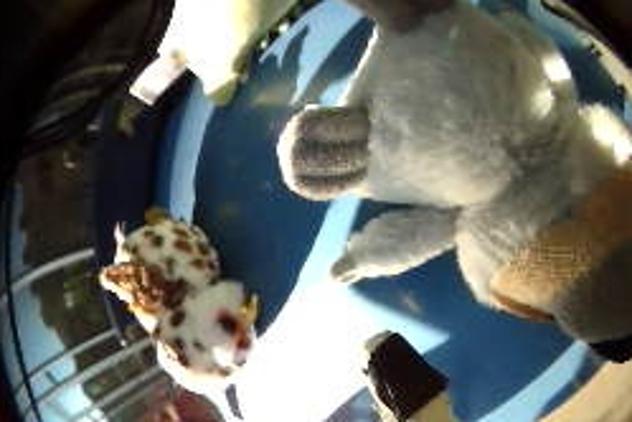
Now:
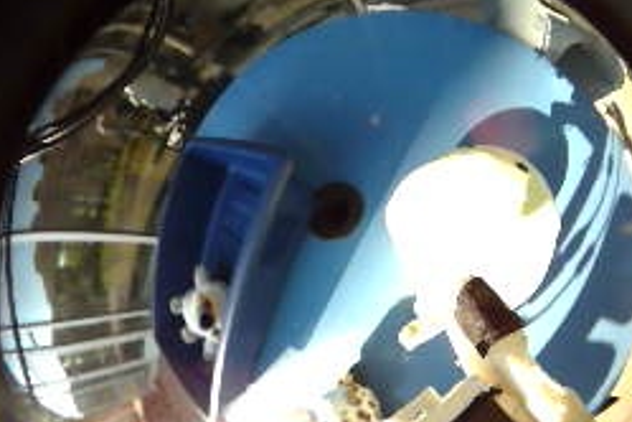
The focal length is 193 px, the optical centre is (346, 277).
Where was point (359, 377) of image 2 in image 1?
[199, 222]
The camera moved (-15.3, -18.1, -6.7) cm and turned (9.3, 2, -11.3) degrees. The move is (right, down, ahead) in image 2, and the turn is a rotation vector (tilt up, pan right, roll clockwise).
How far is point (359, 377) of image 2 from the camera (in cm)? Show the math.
Match in image 1: (199, 222)
Lens distortion: too large to triangulate
Estimated depth ≈ 22.7 cm
